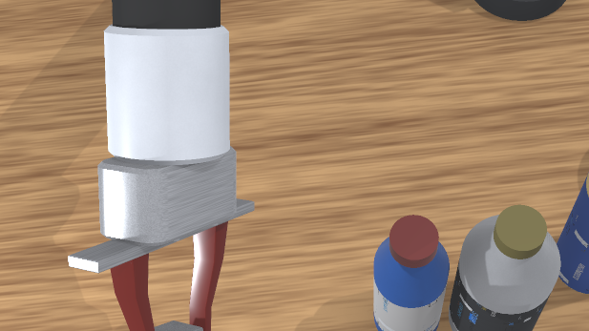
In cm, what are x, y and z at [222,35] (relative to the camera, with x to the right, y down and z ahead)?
(-3.6, -6.5, 46.2)

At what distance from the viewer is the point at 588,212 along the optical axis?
0.588 meters

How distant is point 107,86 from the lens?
467 mm

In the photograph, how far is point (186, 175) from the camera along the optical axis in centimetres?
46.7

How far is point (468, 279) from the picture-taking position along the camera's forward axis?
0.578 meters

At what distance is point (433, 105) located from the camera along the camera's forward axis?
2.528 ft

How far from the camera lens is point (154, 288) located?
713 mm

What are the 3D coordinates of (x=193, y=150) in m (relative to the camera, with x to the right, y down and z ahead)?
(-0.050, -0.008, 0.459)

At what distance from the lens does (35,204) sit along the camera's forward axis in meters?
0.756

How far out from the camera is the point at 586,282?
661 mm

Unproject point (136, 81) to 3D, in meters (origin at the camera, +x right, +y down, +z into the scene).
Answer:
(-0.076, -0.041, 0.449)

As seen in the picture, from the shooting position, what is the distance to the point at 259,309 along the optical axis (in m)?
0.698
